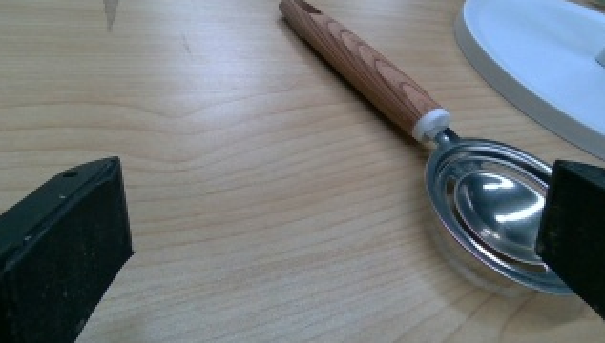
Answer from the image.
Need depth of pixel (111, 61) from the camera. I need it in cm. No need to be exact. ~18 centimeters
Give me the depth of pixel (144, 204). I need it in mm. ~136 millimeters
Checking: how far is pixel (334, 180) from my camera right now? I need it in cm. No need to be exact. ~16 centimeters
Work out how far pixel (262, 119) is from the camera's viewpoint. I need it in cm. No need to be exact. ~18 centimeters
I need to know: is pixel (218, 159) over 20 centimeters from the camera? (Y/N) N
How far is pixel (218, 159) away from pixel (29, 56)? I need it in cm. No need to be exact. ~10 centimeters
